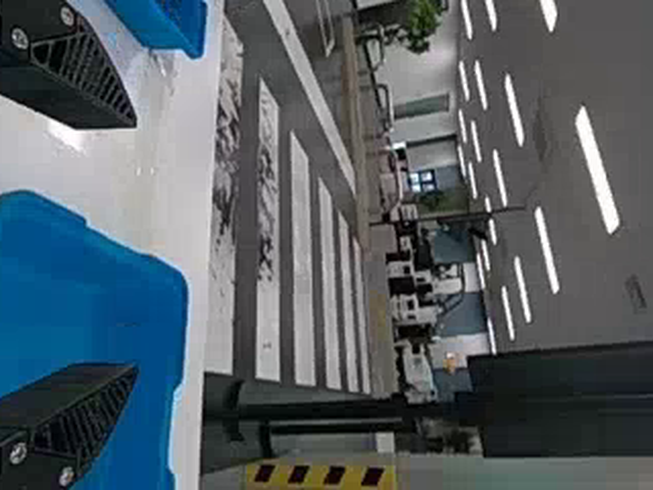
[request] What distance is the spot at pixel <423, 211> from the camera at?
[reply] Roughly 911 centimetres from the viewpoint.
[request] Please determine how far apart the spot at pixel <511, 145> and the spot at pixel <429, 274> are.
[reply] Looks like 370 centimetres.
[request] Can you tell how far the spot at pixel <168, 127> is from the camera?
[reply] Estimated at 63 centimetres.
[request] Which is the more faraway one, the spot at pixel <492, 388> or the spot at pixel <511, 145>?
[reply] I'd go with the spot at pixel <511, 145>.
[request] Guess how far the spot at pixel <421, 286> is from the lens.
[reply] Depth: 1008 centimetres.
[request] Quick one: the spot at pixel <429, 274> or the spot at pixel <154, 103>, which is farther out from the camera?
[reply] My answer is the spot at pixel <429, 274>.
